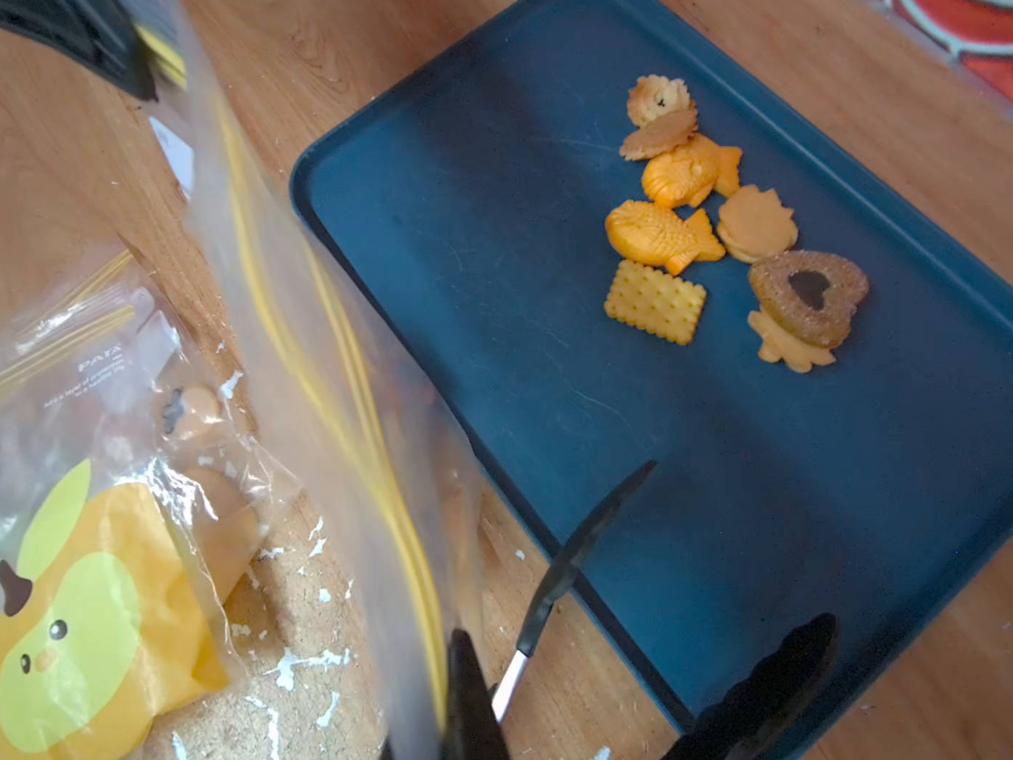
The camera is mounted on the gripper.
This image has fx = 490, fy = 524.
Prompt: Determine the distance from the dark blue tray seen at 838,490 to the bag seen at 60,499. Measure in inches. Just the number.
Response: 14.6

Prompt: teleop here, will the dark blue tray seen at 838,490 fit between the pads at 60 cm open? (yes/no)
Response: Yes.

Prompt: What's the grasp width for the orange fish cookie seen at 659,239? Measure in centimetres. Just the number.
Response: 3.1

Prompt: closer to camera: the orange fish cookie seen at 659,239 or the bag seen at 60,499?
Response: bag

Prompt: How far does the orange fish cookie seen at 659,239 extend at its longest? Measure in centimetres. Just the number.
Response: 6.5

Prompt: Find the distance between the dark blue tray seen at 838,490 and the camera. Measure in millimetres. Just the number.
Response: 239

